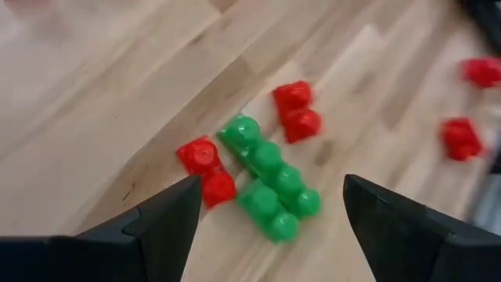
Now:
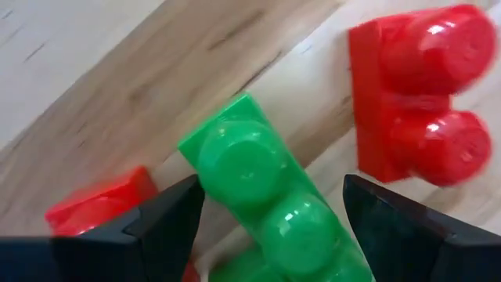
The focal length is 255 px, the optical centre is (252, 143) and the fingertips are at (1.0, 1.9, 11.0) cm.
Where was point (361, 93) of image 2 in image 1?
[281, 111]
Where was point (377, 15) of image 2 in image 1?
[279, 85]
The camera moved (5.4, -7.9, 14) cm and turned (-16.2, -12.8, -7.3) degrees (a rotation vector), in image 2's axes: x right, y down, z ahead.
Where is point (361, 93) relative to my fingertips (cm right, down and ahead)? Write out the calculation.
Match in image 1: (281, 111)
Lens distortion: small
Corrected for the turn = (281, 111) rotated by (16.2, 12.8, 7.3) degrees = (356, 37)
Parallax in y = 37 - 93 = -56 px
Pixels from centre = 37 - 143 = -106 px
Depth = (focal length · move down - pixels from centre · move ahead) / parallax = (255 · (-7.9) - (-106) · 14) / (-56) = (-2014.5 - (-1484)) / (-56) = -530.5 / (-56) = 9.5 cm
Right of the camera = (x - centre x) · depth / focal length = (361 - 252) · 9.5 / 255 = 4.1 cm
Down from the camera = (y - centre y) · depth / focal length = (93 - 143) · 9.5 / 255 = -1.9 cm
Offset = (right, down, depth) - fingertips = (4.1, -1.9, 9.5) - (1.0, 1.9, 11.0) = (3.1, -3.8, -1.5) cm
Between the fingers? no
